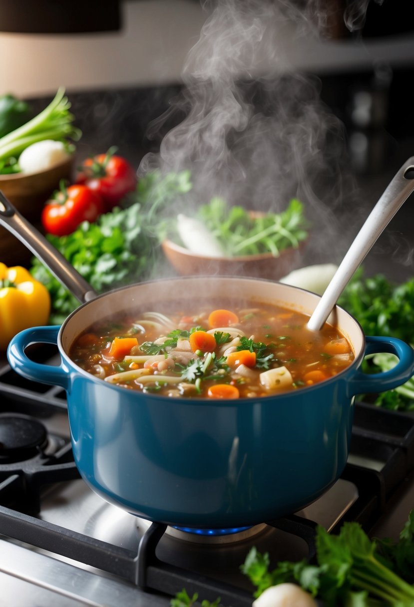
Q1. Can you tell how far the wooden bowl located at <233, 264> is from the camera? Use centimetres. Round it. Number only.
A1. 113

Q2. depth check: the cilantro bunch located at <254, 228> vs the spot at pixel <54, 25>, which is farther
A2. cilantro bunch located at <254, 228>

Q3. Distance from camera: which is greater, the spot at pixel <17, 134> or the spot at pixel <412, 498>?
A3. spot at pixel <17, 134>

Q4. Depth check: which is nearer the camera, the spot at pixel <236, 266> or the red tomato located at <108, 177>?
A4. spot at pixel <236, 266>

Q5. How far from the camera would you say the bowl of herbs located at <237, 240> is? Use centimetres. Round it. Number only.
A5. 123

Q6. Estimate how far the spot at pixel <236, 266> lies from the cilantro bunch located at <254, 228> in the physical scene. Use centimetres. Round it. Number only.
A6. 12

